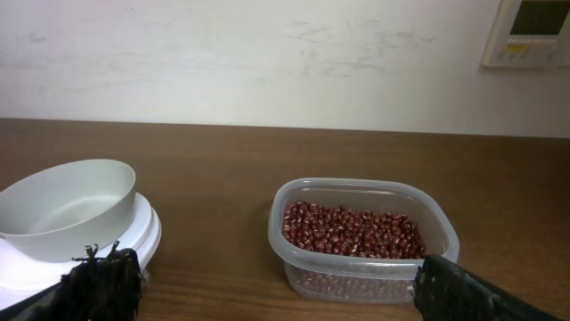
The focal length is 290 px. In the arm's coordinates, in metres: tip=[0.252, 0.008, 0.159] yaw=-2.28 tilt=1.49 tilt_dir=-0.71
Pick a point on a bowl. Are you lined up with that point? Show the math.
Bowl: pixel (66, 208)
Spot straight below the gripper: below the picture
Offset right in the picture ≈ -0.240 m
Offset up in the picture ≈ 0.183 m
Picture right, in the arm's axes = (cos(yaw), sin(yaw)) = (cos(-2.28), sin(-2.28)) = (-0.651, -0.759)
Picture up, in the arm's axes = (-sin(yaw), cos(yaw)) = (0.759, -0.651)
Move = offset right * picture right + offset up * picture up = -0.240 * (-0.651, -0.759) + 0.183 * (0.759, -0.651) = (0.295, 0.063) m
Goal = tip + move = (0.252, 0.008) + (0.295, 0.063) = (0.547, 0.071) m
Length of the move = sqrt(0.295^2 + 0.063^2) = 0.302 m
Lined up (within 0.02 m)? 0.302 >= 0.02, so no
